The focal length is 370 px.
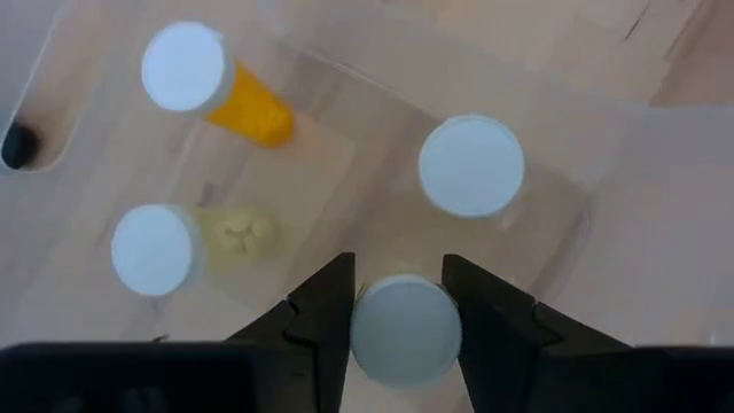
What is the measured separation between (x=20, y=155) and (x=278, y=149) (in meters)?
0.130

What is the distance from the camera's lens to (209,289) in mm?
174

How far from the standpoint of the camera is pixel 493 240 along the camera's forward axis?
161mm

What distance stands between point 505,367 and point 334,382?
35 millimetres

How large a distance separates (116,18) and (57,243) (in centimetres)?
11.3

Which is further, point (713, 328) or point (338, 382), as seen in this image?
point (713, 328)

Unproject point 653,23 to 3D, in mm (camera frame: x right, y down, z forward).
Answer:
(119, -79, 154)

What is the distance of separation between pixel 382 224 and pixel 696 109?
0.459ft

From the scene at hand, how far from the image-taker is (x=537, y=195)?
6.27 inches

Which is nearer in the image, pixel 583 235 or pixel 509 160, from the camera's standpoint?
pixel 509 160

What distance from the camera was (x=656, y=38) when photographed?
154mm

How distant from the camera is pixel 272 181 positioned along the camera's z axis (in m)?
0.170

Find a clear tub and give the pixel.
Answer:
(551, 248)

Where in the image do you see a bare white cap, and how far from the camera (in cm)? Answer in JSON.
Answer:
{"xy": [470, 164], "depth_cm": 9.6}

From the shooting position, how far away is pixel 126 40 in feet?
0.577

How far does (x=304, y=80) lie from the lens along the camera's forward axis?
0.550 feet

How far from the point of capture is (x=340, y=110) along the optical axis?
16.6cm

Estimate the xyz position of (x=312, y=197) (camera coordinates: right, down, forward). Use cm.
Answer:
(-2.6, -0.6, 16.8)

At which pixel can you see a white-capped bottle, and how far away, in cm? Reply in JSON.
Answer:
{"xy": [404, 330], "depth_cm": 8.7}

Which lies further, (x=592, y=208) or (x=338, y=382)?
(x=592, y=208)
